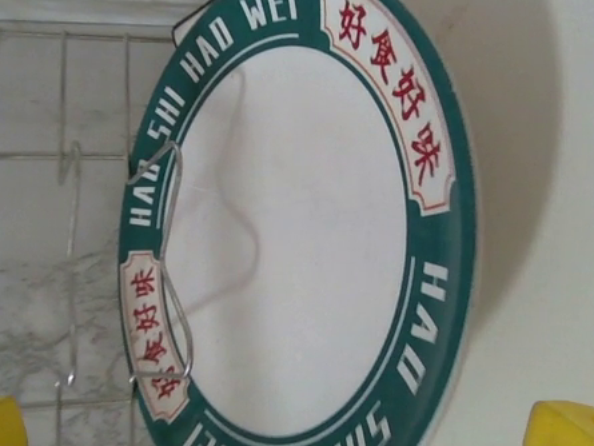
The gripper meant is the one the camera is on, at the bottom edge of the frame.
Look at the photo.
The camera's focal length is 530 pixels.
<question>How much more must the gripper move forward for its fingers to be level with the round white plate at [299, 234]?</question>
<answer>3.3 inches</answer>
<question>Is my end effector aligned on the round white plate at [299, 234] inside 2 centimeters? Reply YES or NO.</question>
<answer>YES</answer>
